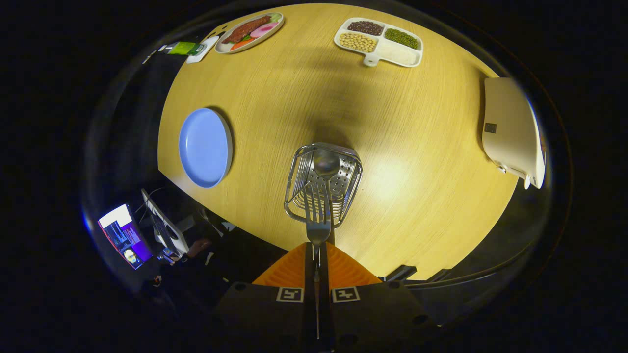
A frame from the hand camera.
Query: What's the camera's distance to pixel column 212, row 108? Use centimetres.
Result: 28.2 centimetres.
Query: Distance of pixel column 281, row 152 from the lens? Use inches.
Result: 11.0 inches.
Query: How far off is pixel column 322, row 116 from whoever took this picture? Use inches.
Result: 9.5 inches.
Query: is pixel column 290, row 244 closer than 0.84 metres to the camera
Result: Yes.
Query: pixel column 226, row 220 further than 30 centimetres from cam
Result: Yes.
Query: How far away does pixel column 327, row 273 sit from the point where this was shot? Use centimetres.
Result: 8.8 centimetres.
